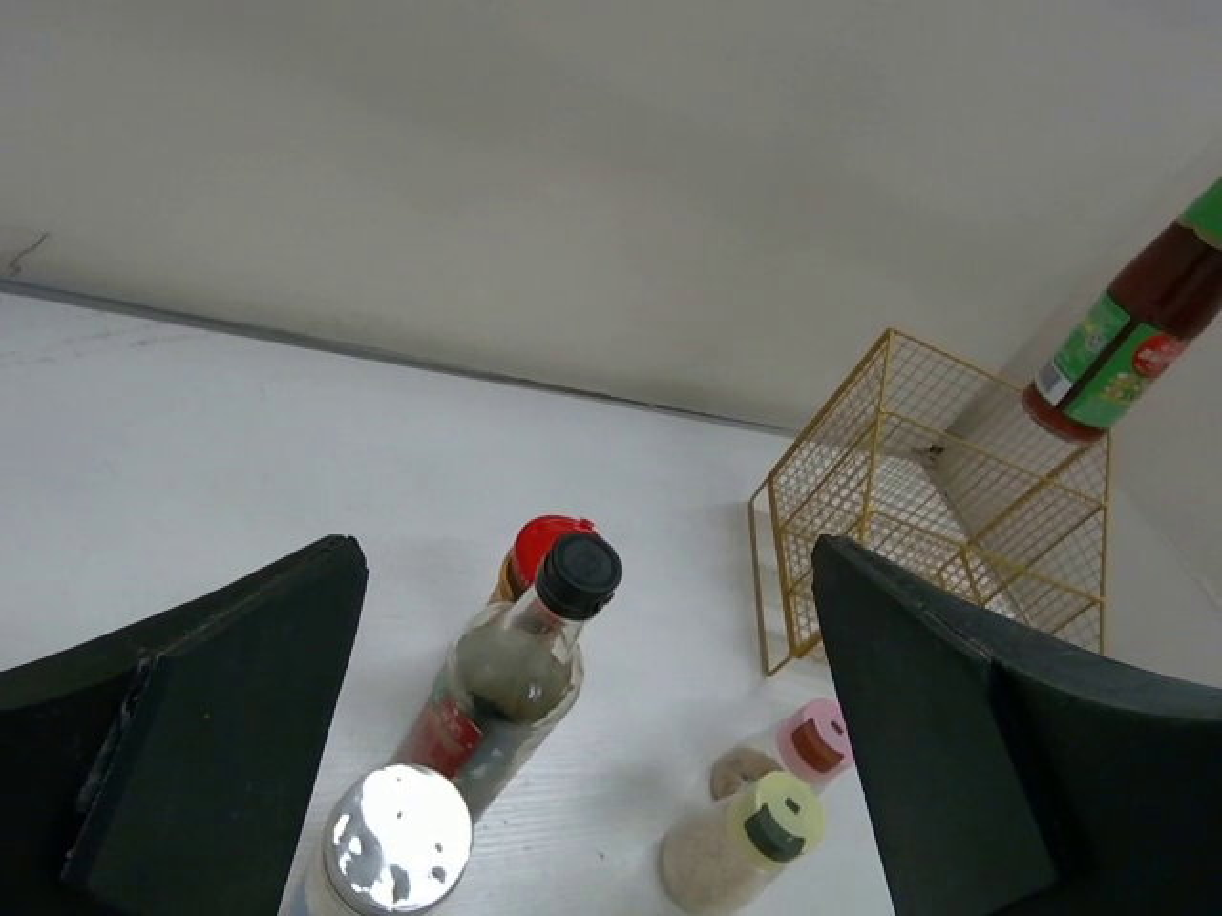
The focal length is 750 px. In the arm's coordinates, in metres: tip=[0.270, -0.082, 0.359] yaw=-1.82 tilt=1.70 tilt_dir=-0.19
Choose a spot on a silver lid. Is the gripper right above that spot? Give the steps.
Silver lid: pixel (396, 840)
Spot straight below the gripper: (377, 886)
Offset right in the image ≈ 0.004 m
Offset up in the image ≈ 0.017 m
Image right, in the arm's axes = (cos(yaw), sin(yaw)) = (cos(-1.82), sin(-1.82)) = (-0.247, -0.969)
Image up, in the arm's axes = (-sin(yaw), cos(yaw)) = (0.969, -0.247)
Move = offset right * image right + offset up * image up = 0.004 * (-0.247, -0.969) + 0.017 * (0.969, -0.247) = (0.015, -0.008) m
Target = tip + move = (0.270, -0.082) + (0.015, -0.008) = (0.285, -0.090) m
Length of the move = sqrt(0.015^2 + (-0.008)^2) = 0.017 m
Lined up (within 0.02 m)? 0.017 < 0.02, so yes
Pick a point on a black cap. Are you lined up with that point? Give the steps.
Black cap: pixel (579, 577)
Spot straight below the gripper: (377, 886)
Offset right in the image ≈ 0.039 m
Offset up in the image ≈ 0.088 m
Image right, in the arm's axes = (cos(yaw), sin(yaw)) = (cos(-1.82), sin(-1.82)) = (-0.247, -0.969)
Image up, in the arm's axes = (-sin(yaw), cos(yaw)) = (0.969, -0.247)
Move = offset right * image right + offset up * image up = 0.039 * (-0.247, -0.969) + 0.088 * (0.969, -0.247) = (0.076, -0.060) m
Target = tip + move = (0.270, -0.082) + (0.076, -0.060) = (0.346, -0.142) m
Length of the move = sqrt(0.076^2 + (-0.060)^2) = 0.097 m
Lined up (within 0.02 m)? 0.097 >= 0.02, so no
